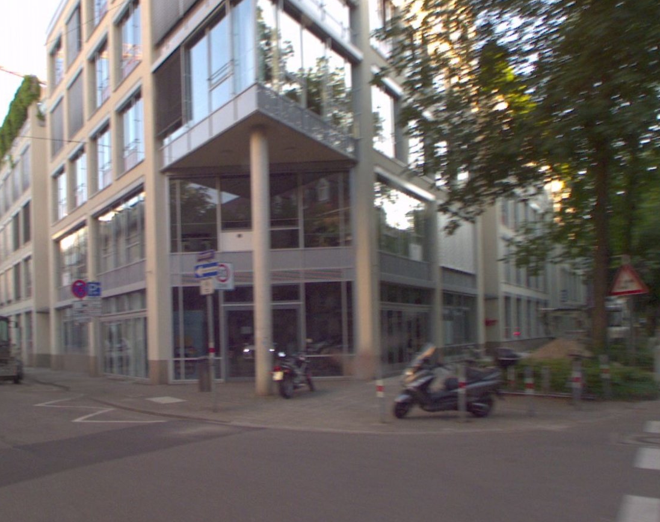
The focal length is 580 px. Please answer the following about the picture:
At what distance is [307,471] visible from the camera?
655cm

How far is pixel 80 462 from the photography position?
6627 millimetres

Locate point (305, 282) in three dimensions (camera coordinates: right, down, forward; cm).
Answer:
(-87, 65, 1817)

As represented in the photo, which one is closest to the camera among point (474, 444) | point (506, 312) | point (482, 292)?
point (474, 444)

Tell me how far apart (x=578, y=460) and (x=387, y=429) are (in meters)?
3.29

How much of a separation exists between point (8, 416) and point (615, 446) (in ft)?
34.8

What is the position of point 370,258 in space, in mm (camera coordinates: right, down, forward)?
(1048, -37, 18420)

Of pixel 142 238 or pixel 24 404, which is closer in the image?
pixel 24 404

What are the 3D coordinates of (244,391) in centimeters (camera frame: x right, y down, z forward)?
(-237, 348, 1544)

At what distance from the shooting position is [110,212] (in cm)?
2151

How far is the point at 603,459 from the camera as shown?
757 cm

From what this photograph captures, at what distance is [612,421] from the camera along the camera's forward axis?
444 inches

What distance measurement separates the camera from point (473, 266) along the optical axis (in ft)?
95.7

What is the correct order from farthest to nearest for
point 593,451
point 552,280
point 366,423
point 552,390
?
point 552,280
point 552,390
point 366,423
point 593,451

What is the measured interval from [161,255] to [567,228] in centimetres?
1425

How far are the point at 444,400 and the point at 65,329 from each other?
2110cm

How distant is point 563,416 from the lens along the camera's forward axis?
11686mm

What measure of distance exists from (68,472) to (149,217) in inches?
502

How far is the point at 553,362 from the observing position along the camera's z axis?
15932 millimetres

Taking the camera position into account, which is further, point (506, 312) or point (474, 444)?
point (506, 312)

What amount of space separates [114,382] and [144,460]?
43.2 feet

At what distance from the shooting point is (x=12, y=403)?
13.2 meters

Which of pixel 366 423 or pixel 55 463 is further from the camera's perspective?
pixel 366 423
